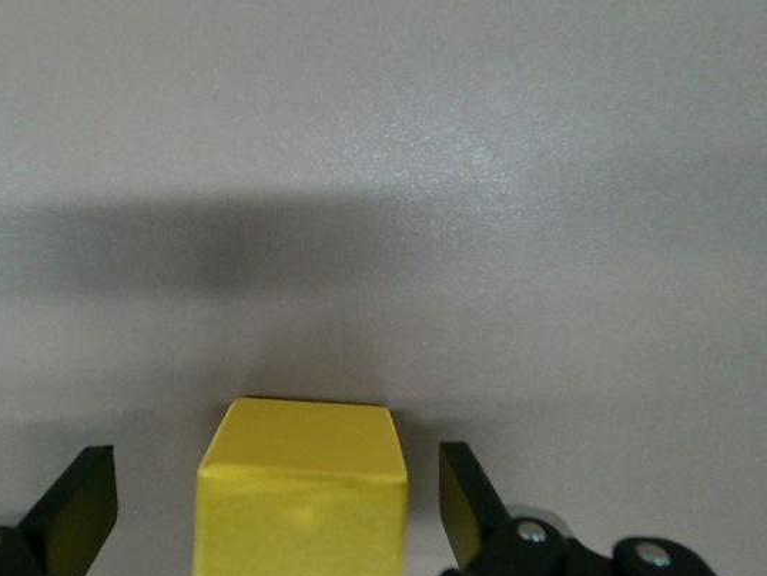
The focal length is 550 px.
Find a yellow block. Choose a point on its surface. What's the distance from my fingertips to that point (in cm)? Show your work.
Where the fingertips would meet: pixel (277, 454), depth: about 16.4 cm
Yellow block: pixel (302, 482), depth: about 12.8 cm
Ahead = object depth - fingertip depth = 12.8 - 16.4 = -3.6 cm
Right of the fingertips: about 0.8 cm
Down from the fingertips: about -0.7 cm
Straight-line distance = sqrt(ahead^2 + right^2 + down^2) = sqrt((-3.6)^2 + 0.8^2 + (-0.7)^2) = 3.8 cm
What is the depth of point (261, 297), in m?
0.17
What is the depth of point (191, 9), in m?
0.16
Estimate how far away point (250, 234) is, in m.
0.17
